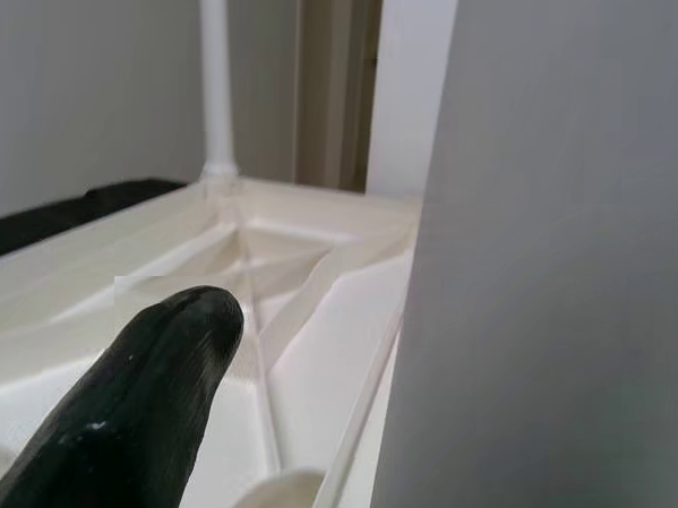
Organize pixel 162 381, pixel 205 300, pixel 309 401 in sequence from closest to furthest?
pixel 162 381
pixel 205 300
pixel 309 401

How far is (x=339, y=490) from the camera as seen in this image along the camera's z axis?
176 mm

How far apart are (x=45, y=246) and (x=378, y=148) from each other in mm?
352

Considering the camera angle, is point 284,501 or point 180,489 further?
point 284,501

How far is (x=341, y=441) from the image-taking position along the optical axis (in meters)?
0.198

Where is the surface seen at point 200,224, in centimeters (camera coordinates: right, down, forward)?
(-15.0, -3.2, 49.2)

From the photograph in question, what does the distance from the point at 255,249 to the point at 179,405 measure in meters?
0.341

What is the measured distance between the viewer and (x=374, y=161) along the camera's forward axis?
1.777ft

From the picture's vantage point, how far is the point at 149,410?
6.3 cm

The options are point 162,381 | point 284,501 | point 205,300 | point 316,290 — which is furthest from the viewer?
point 316,290

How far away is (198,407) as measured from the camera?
0.248 feet

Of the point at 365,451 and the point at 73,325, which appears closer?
the point at 365,451

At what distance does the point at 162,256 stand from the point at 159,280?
3.25 inches

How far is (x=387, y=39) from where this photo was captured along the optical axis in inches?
19.80

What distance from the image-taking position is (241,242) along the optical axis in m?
0.411

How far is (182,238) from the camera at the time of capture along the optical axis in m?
0.461

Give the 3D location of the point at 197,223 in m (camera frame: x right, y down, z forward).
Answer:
(-0.153, -0.033, 0.492)

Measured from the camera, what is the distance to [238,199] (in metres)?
0.520

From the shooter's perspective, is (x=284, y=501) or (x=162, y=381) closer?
(x=162, y=381)

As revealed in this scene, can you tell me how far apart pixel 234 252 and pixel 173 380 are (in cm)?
33.9

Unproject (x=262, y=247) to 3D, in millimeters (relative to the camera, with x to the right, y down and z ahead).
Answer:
(-69, -6, 408)
